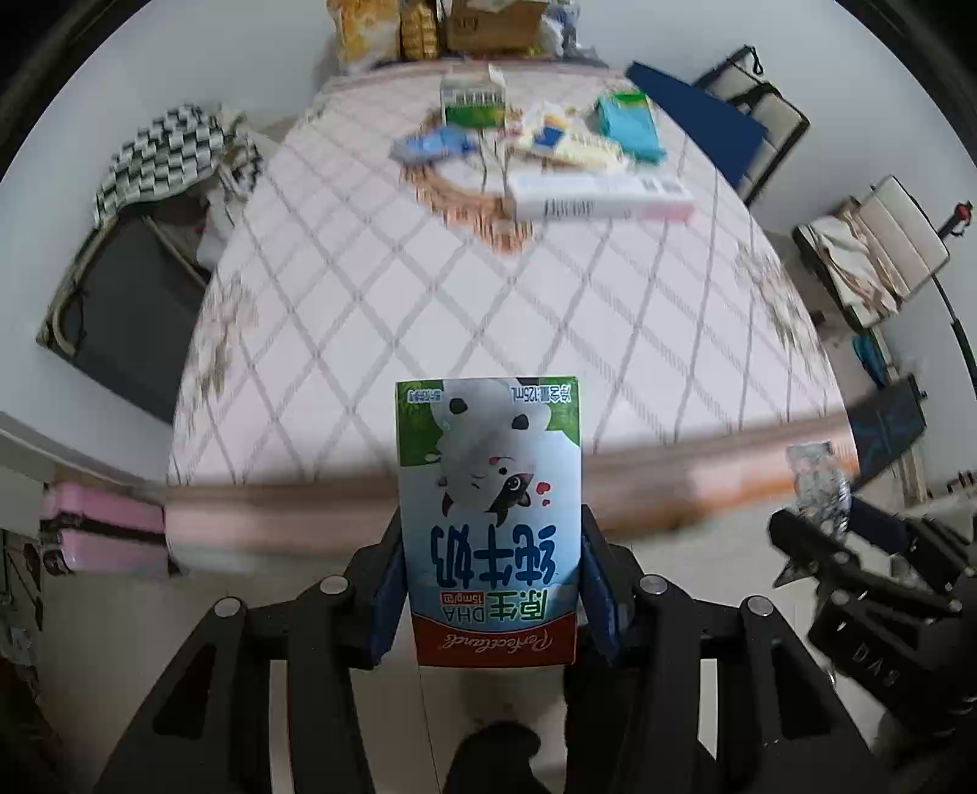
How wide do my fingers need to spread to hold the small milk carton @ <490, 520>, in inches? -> 1.8 in
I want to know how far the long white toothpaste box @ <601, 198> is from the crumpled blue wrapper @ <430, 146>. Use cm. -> 21.8 cm
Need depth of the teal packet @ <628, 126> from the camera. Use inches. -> 14.9 in
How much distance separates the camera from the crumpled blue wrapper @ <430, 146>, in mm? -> 362 mm
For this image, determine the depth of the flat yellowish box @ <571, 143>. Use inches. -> 15.0 in
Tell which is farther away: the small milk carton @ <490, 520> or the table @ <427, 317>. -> the table
